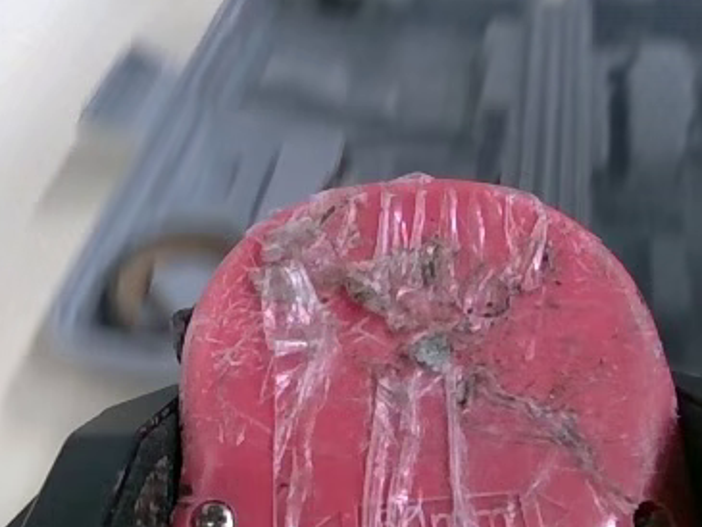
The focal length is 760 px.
> Give the depth of the point at column 312, row 335 relative to the camera.
roughly 8.9cm
> What's the distance to the point at column 458, row 514 from the camera position?
roughly 7.5cm
> Can you tell how far the point at column 562, row 402 is from the camera?
roughly 8.3cm
> the depth at the point at column 393, row 393?
roughly 8.4cm
> Between the point at column 362, row 512 and the point at column 558, row 272, what's the distance?
roughly 3.9cm
> please estimate depth for the point at column 558, row 272
roughly 9.4cm
> Check if the point at column 362, row 512 is closer to camera than the point at column 189, row 197.
yes
